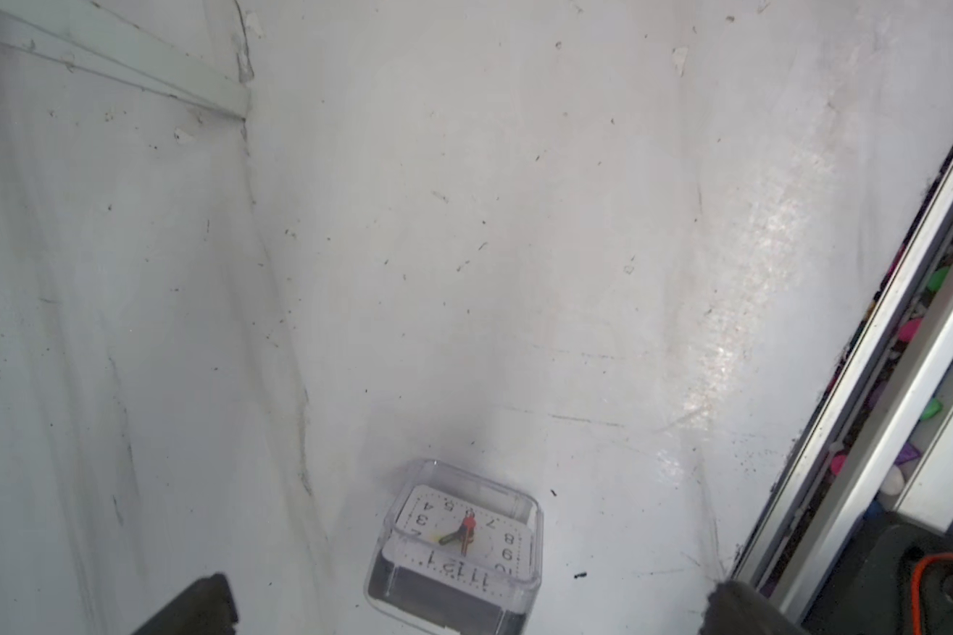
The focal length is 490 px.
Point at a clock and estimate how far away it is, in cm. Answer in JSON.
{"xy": [455, 565], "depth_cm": 17.5}
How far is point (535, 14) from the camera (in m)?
0.19
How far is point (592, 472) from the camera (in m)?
0.21
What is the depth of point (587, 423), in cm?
21.1
